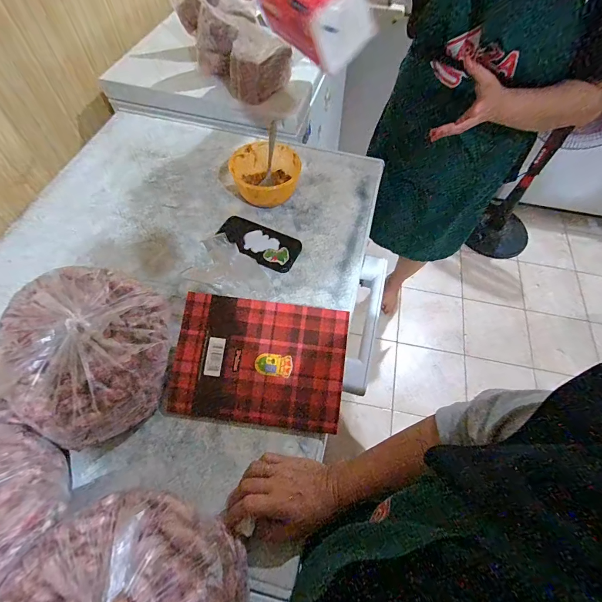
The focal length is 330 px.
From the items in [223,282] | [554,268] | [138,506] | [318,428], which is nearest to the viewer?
[138,506]

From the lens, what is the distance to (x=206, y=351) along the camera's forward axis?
19.30 inches

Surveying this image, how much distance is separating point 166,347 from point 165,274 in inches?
6.96

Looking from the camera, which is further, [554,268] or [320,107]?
[554,268]

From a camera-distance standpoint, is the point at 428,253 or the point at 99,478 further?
the point at 428,253

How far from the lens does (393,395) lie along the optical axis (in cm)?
132.6

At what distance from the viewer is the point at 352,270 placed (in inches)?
24.66

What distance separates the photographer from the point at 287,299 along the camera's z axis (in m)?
0.577

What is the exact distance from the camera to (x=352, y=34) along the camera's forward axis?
1.656ft

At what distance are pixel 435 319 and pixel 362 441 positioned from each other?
669mm

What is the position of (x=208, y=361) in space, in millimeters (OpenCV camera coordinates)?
(-132, 89, 488)

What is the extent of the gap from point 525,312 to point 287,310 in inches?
57.54

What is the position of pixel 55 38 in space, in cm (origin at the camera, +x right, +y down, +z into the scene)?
(-58.9, -63.1, 84.4)

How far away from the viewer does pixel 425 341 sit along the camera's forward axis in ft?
4.841

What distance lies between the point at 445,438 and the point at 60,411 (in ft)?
1.462

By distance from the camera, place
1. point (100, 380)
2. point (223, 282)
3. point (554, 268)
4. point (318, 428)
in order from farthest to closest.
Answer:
point (554, 268) → point (223, 282) → point (318, 428) → point (100, 380)

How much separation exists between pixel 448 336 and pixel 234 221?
119.5cm

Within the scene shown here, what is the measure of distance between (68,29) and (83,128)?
220 mm

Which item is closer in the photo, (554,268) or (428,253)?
(428,253)

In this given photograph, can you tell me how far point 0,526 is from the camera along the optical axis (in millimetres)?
353

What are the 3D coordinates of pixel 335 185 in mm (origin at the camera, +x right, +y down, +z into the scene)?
(78, -250, 726)

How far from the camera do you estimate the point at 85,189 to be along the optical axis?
69.8 centimetres

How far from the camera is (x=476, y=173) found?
0.955 m
